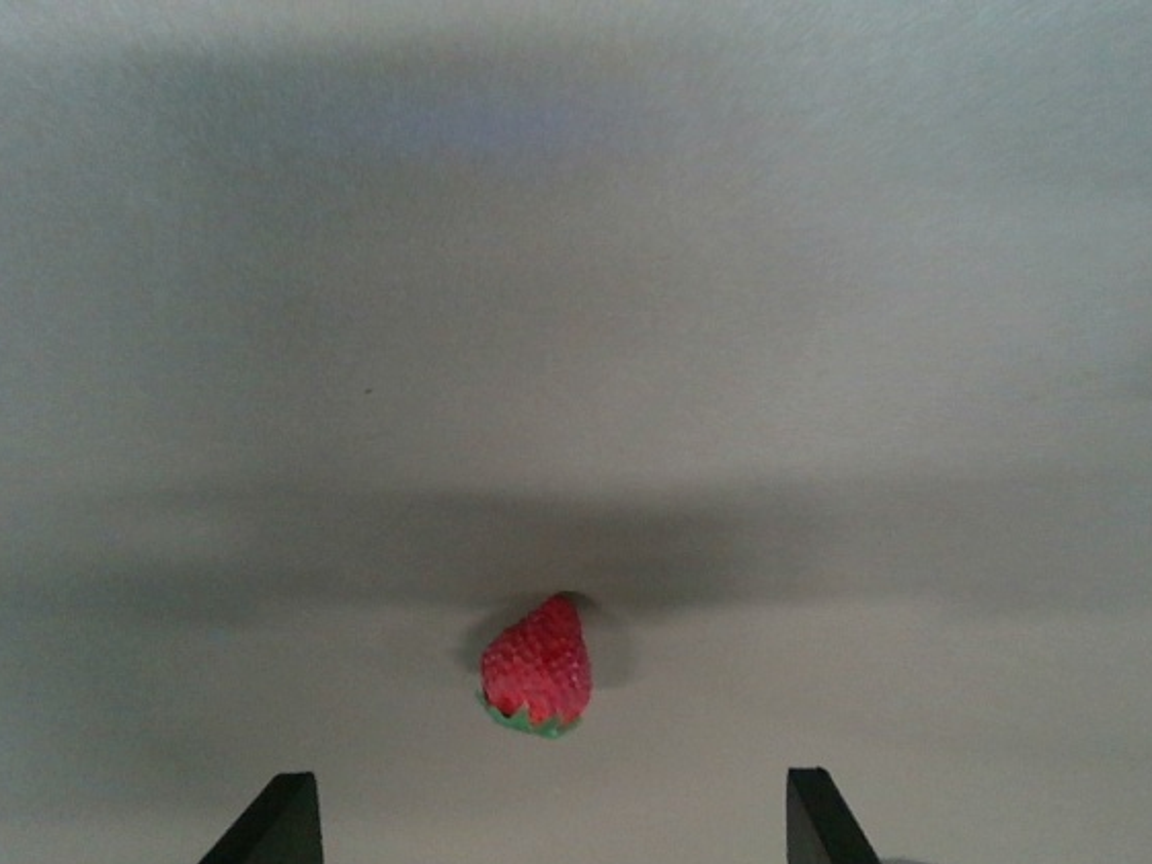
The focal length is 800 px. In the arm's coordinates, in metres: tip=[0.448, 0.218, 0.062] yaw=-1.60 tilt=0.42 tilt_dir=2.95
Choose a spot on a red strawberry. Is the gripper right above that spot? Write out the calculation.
Red strawberry: at (534, 665)
Going straight down, the gripper lands at: (582, 582)
Offset right in the image ≈ -0.011 m
Offset up in the image ≈ -0.013 m
Image right, in the arm's axes = (cos(yaw), sin(yaw)) = (cos(-1.60), sin(-1.60)) = (-0.029, -1.000)
Image up, in the arm's axes = (-sin(yaw), cos(yaw)) = (1.000, -0.029)
Move = offset right * image right + offset up * image up = -0.011 * (-0.029, -1.000) + (-0.013) * (1.000, -0.029) = (-0.013, 0.011) m
Goal = tip + move = (0.448, 0.218) + (-0.013, 0.011) = (0.435, 0.229) m
Length of the move = sqrt((-0.013)^2 + 0.011^2) = 0.017 m
Lined up (within 0.02 m)? 0.017 < 0.02, so yes
